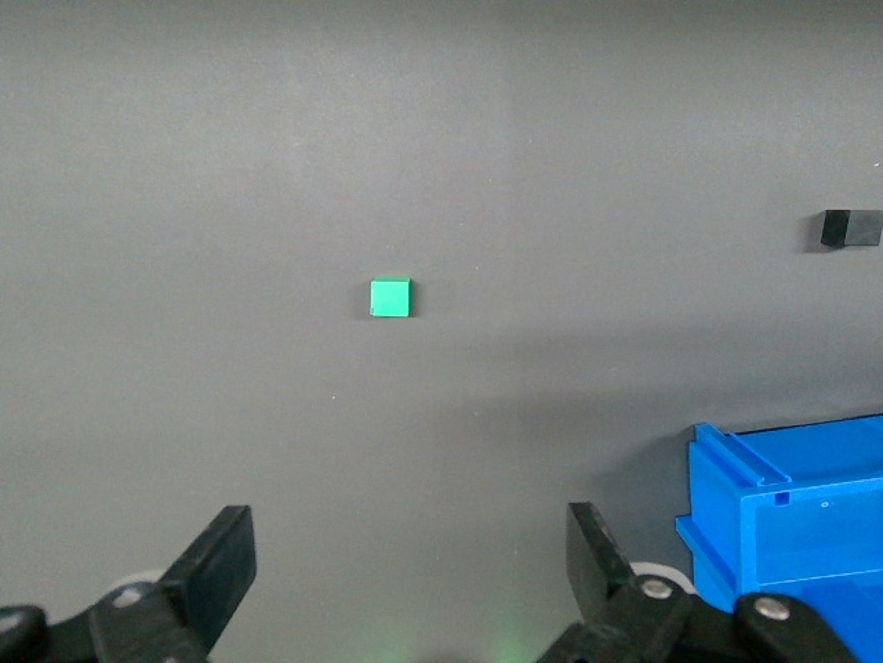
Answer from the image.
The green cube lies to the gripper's left.
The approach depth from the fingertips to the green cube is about 38.0cm.
